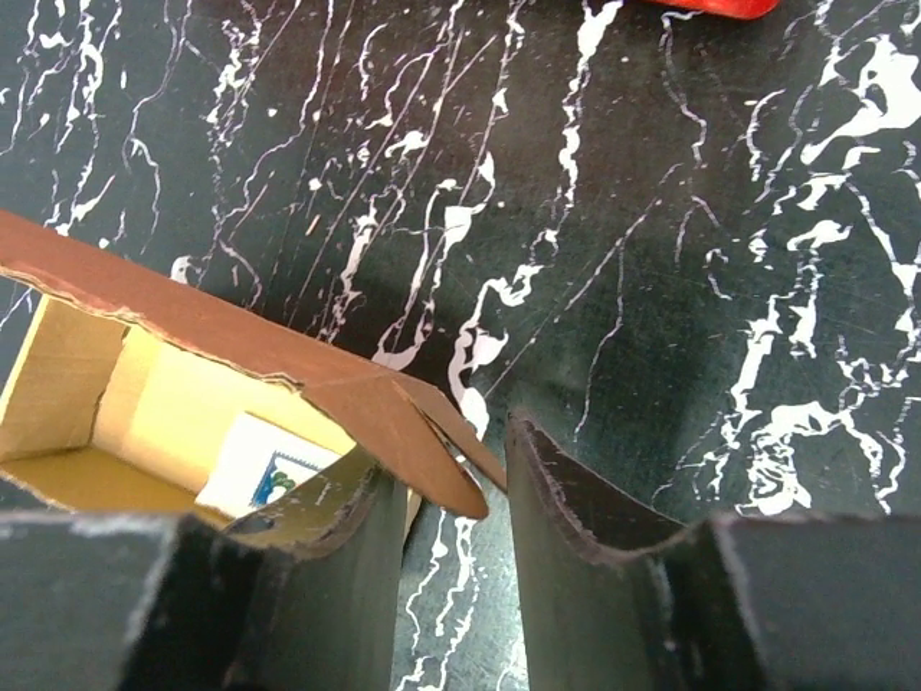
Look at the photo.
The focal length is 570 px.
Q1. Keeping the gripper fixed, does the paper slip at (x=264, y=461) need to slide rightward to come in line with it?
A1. Yes

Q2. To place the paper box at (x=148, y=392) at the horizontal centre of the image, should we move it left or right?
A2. Right

